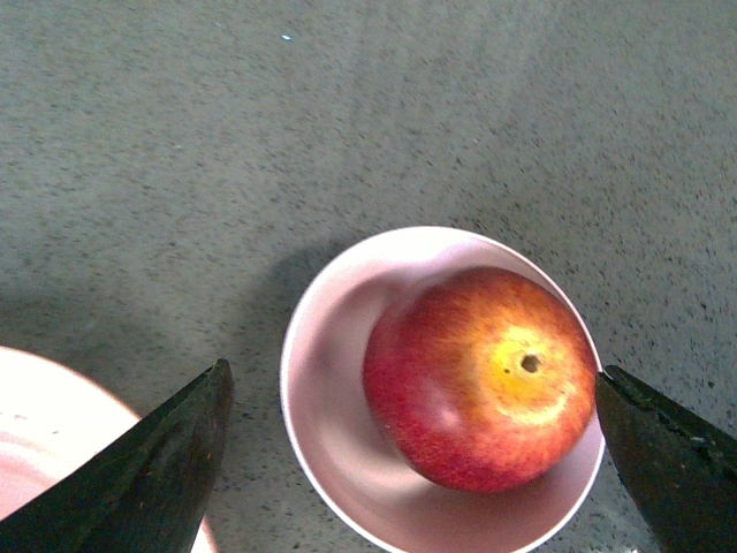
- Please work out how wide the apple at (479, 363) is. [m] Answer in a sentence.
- To fit around the apple at (479, 363), the fingers should spread 0.072 meters.
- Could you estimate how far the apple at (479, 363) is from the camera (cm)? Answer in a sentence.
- The distance between the lens and the apple at (479, 363) is 13.5 centimeters.
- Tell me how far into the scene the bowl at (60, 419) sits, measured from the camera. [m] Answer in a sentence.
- The bowl at (60, 419) appears at a camera distance of 0.160 meters.
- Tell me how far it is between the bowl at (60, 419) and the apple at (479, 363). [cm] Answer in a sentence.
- The segment joining the bowl at (60, 419) and the apple at (479, 363) has a length of 14.6 centimeters.
